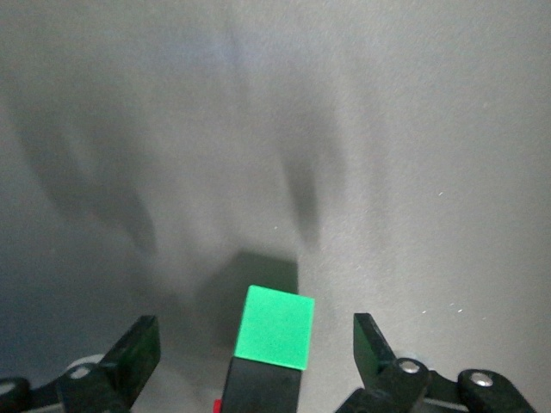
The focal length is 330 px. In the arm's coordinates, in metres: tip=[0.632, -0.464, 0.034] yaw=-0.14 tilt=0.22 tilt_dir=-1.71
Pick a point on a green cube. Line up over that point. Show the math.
Green cube: pixel (275, 326)
Where the gripper would land: (257, 336)
Error right in the image ≈ 0.010 m
Error up in the image ≈ 0.009 m
Image right, in the arm's axes = (cos(yaw), sin(yaw)) = (cos(-0.14), sin(-0.14)) = (0.990, -0.140)
Image up, in the arm's axes = (-sin(yaw), cos(yaw)) = (0.140, 0.990)
Move = error right * image right + error up * image up = 0.010 * (0.990, -0.140) + 0.009 * (0.140, 0.990) = (0.011, 0.008) m
Target = tip + move = (0.632, -0.464) + (0.011, 0.008) = (0.643, -0.456) m
Distance to move = sqrt(0.011^2 + 0.008^2) = 0.014 m
Lined up before moving (within 0.02 m)? 0.014 < 0.02, so yes
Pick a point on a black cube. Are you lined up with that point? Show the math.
Black cube: pixel (258, 392)
Where the gripper would land: (257, 336)
Error right in the image ≈ 0.002 m
Error up in the image ≈ -0.013 m
Image right, in the arm's axes = (cos(yaw), sin(yaw)) = (cos(-0.14), sin(-0.14)) = (0.990, -0.140)
Image up, in the arm's axes = (-sin(yaw), cos(yaw)) = (0.140, 0.990)
Move = error right * image right + error up * image up = 0.002 * (0.990, -0.140) + (-0.013) * (0.140, 0.990) = (0.000, -0.013) m
Target = tip + move = (0.632, -0.464) + (0.000, -0.013) = (0.632, -0.477) m
Distance to move = sqrt(0.000^2 + (-0.013)^2) = 0.013 m
Lined up (within 0.02 m)? 0.013 < 0.02, so yes
